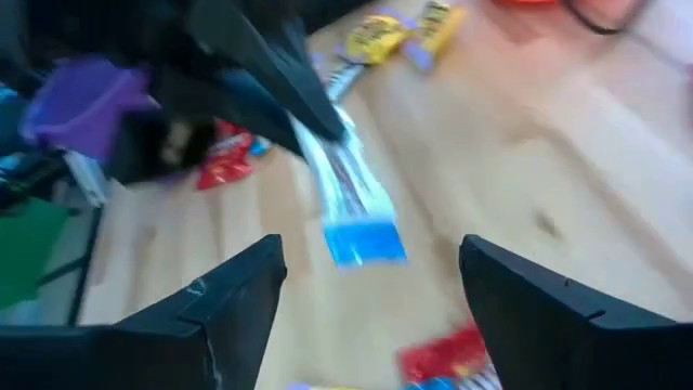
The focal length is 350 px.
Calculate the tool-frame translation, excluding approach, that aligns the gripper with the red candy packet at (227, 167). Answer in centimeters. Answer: 14.2 cm to the left, 5.6 cm down
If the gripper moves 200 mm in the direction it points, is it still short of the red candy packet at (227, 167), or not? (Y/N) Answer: Y
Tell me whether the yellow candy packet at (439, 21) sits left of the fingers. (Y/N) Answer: N
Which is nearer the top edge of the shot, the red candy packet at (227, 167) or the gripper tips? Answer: the red candy packet at (227, 167)
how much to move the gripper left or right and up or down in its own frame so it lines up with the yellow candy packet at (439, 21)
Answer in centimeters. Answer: 8.0 cm to the right, 9.2 cm up
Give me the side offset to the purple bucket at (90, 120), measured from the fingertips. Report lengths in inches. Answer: 9.3 in to the left
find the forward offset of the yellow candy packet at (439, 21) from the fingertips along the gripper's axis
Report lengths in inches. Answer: 11.1 in
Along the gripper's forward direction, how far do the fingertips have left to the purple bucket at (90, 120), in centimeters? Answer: 21.5 cm
